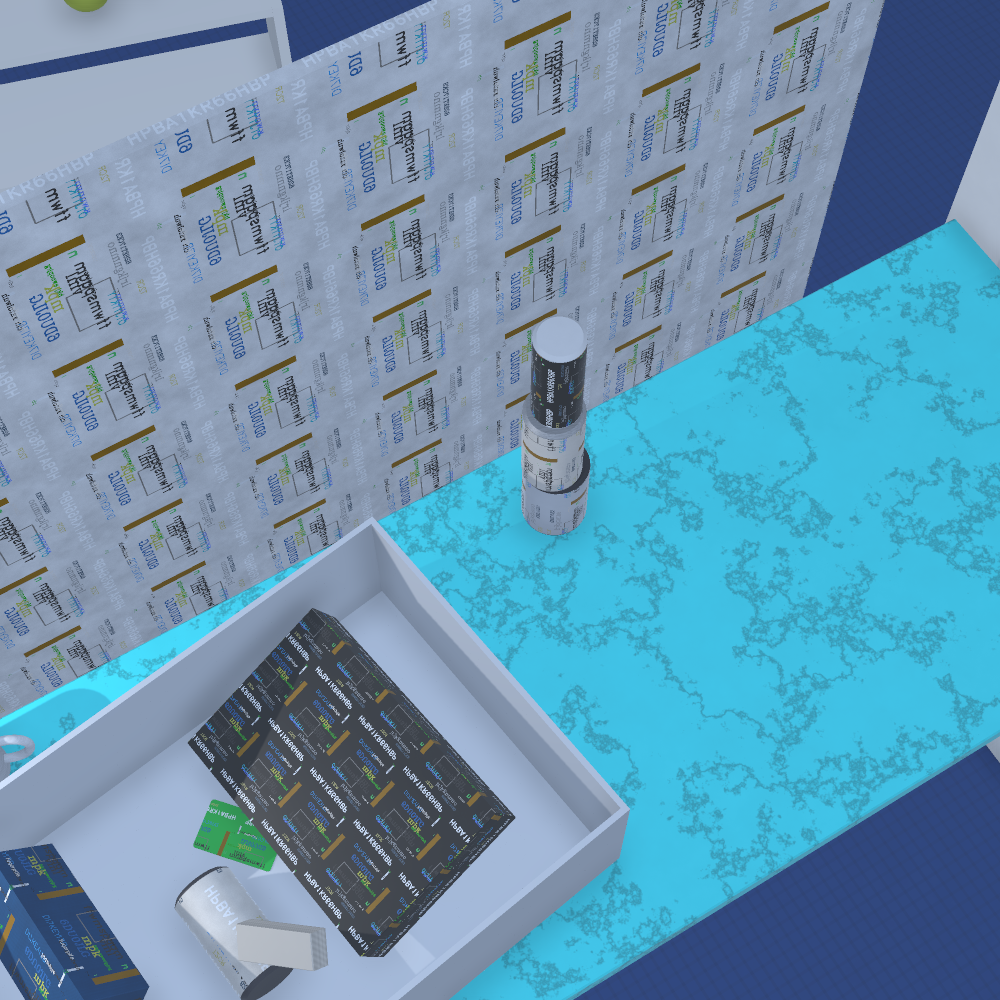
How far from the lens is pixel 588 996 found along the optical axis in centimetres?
257.9

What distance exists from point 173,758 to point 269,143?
649 mm

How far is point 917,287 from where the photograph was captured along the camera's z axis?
2.07 m

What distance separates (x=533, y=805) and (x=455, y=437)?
742 mm

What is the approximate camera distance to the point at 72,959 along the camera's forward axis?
5.072ft

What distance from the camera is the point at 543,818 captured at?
176.0 centimetres

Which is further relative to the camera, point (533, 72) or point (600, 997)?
point (600, 997)

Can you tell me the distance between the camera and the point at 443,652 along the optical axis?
1812 mm

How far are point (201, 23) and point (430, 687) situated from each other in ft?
3.11

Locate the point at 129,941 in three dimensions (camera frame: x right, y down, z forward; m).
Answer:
(-0.373, 0.445, 1.704)

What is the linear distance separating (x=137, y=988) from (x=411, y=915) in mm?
267

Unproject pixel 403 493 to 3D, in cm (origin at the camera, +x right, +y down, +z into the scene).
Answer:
(-13.9, -0.9, 243.3)

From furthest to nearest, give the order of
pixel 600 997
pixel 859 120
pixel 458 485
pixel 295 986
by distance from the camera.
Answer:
pixel 859 120
pixel 600 997
pixel 458 485
pixel 295 986

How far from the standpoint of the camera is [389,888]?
1.63 metres

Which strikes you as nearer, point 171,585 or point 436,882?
point 436,882

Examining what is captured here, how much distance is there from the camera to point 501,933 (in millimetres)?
1612

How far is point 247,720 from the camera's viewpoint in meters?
1.73

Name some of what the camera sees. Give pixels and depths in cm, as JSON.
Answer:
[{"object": "card", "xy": [233, 837], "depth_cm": 175.1}, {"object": "block", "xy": [282, 944], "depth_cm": 157.9}]
